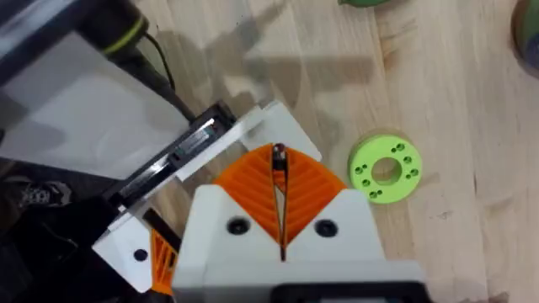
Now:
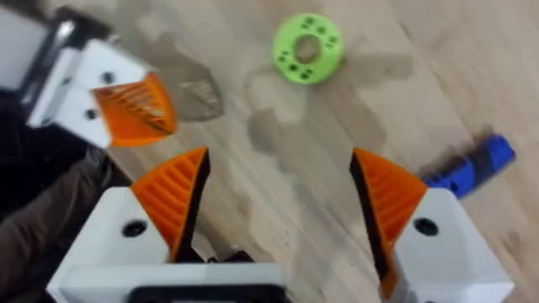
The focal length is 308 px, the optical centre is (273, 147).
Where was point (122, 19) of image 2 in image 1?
[216, 57]
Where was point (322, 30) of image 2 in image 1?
[411, 162]
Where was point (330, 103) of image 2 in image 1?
[381, 224]
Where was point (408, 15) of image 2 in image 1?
[486, 179]
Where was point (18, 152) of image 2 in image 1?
out of view
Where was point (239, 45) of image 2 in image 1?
[324, 136]
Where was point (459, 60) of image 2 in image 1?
[507, 233]
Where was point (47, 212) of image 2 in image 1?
out of view
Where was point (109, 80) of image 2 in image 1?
hidden
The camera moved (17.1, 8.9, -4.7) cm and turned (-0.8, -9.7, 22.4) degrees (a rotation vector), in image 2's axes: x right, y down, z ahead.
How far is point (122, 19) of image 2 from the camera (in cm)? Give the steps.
Match in image 1: (216, 57)
Lens distortion: small
Without the rotation = (216, 57) rotated by (0.8, 9.7, -22.4) degrees = (237, 73)
Disparity in x = 237 − 122 = 115 px
Pixels from centre = 237 − 273 = -36 px
Depth = (focal length × move right − pixels from centre × move ahead) ÷ disparity = (308 × 17.1 − (-36) × (-4.7)) ÷ 115 = (5266.8 − 169.2) ÷ 115 = 5097.6 ÷ 115 = 44.3 cm
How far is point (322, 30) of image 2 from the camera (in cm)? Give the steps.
Match in image 1: (411, 162)
Lens distortion: small
Without the rotation = (411, 162) rotated by (0.8, 9.7, -22.4) degrees = (472, 89)
Disparity in x = 472 − 322 = 150 px
Pixels from centre = 472 − 273 = 199 px
Depth = (focal length × move right − pixels from centre × move ahead) ÷ disparity = (308 × 17.1 − 199 × (-4.7)) ÷ 150 = (5266.8 − (-935.3)) ÷ 150 = 6202.1 ÷ 150 = 41.3 cm
